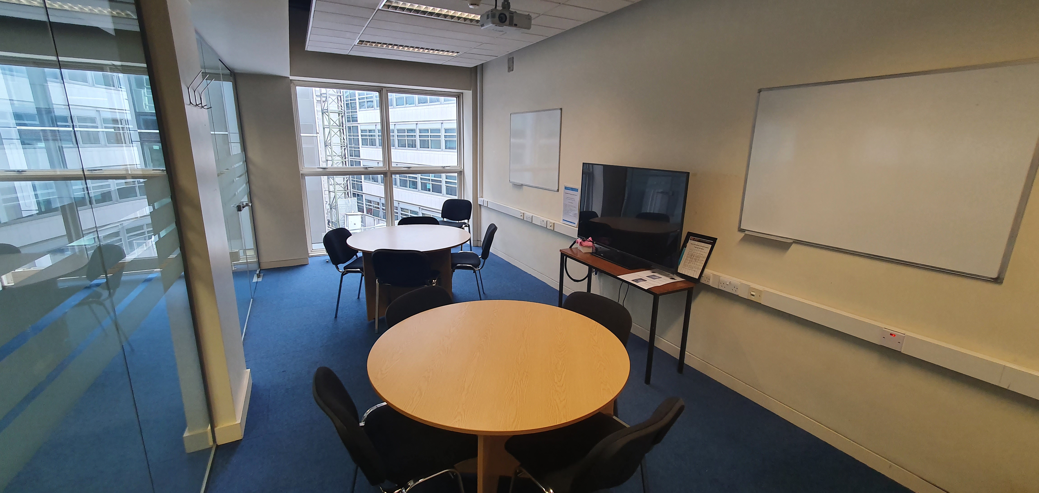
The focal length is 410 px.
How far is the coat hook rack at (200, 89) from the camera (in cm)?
224.0
